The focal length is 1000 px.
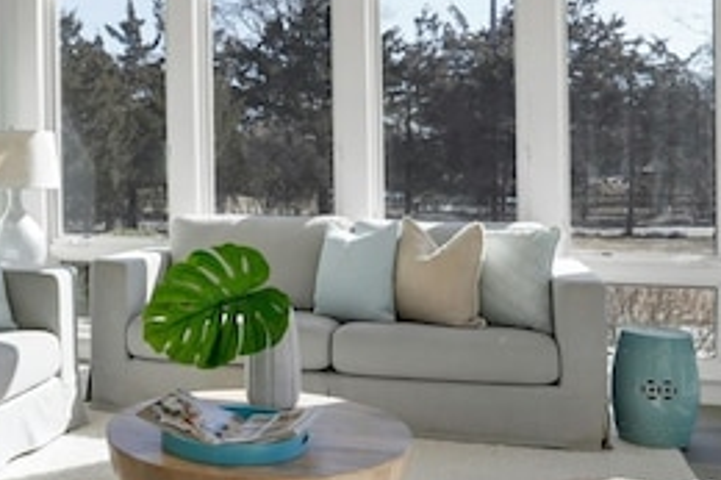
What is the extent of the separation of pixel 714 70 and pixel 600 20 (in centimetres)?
56

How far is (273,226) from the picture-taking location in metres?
4.67

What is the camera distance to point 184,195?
520 centimetres

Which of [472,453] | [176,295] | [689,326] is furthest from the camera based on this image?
[689,326]

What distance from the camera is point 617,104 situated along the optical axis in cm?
495

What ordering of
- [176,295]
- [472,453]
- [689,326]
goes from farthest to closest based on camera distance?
[689,326] → [472,453] → [176,295]

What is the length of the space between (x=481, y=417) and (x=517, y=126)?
163cm

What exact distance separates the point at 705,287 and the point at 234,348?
2959 millimetres

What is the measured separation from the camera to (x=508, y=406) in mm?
3905

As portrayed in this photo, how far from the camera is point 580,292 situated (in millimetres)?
3914

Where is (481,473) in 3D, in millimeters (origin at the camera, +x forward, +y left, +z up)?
(3538, -410, -817)

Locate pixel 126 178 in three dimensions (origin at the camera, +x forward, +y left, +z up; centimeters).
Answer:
(531, 128, 33)

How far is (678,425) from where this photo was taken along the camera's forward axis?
157 inches

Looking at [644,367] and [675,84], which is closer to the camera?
[644,367]

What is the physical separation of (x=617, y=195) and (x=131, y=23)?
2641 mm

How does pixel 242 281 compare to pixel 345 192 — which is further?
pixel 345 192

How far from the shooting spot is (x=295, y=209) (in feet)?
16.9

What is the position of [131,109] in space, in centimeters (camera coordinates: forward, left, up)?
(530, 124, 70)

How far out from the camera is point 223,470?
246 centimetres

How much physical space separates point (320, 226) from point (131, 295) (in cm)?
94

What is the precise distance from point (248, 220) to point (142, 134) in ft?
3.25

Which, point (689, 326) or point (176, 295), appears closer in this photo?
point (176, 295)

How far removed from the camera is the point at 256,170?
5192mm
